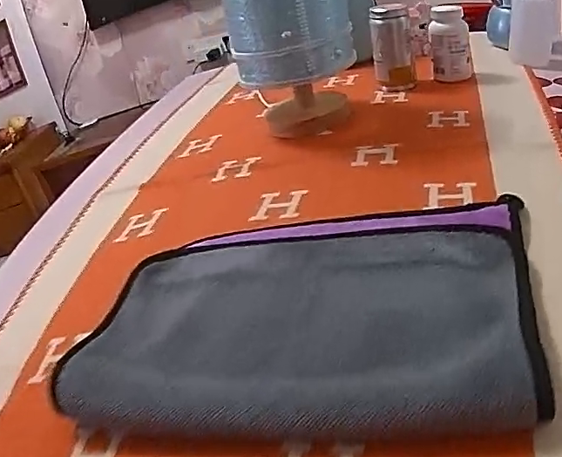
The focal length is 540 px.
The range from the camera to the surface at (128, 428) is 29.1 cm.
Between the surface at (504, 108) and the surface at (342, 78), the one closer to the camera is the surface at (504, 108).
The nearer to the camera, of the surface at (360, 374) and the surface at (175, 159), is the surface at (360, 374).
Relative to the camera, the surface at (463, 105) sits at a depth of 58.6 cm.
